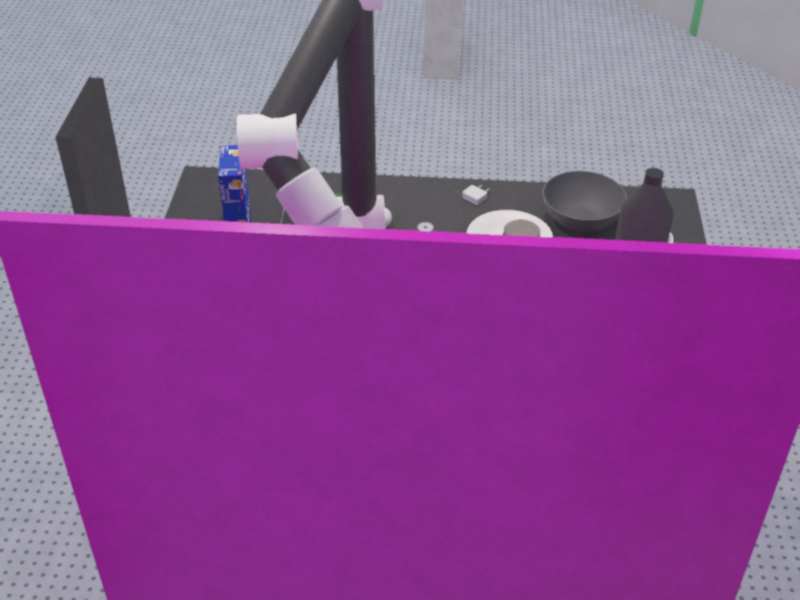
For this image, determine the depth of the box at (233, 186).
Answer:
2.01 m
How far does the bowl at (583, 200) lie from the point of view of this shot?
Answer:
2.23 m
Could you estimate how far the plug at (475, 194) is from the camera?
Answer:
2.23 m
the depth at the spot at pixel (501, 231)?
Answer:
2.16 m
Find the distance between the bowl at (583, 200) and the box at (233, 186).
Answer:
0.72 m
please estimate depth for the spot at pixel (296, 118)
Answer:
1.59 m
How far does the camera sit from the spot at pixel (236, 210)?
Answer:
2.05 m
Estimate how far from the lens the spot at pixel (221, 191) is.
Answer:
2.01 m
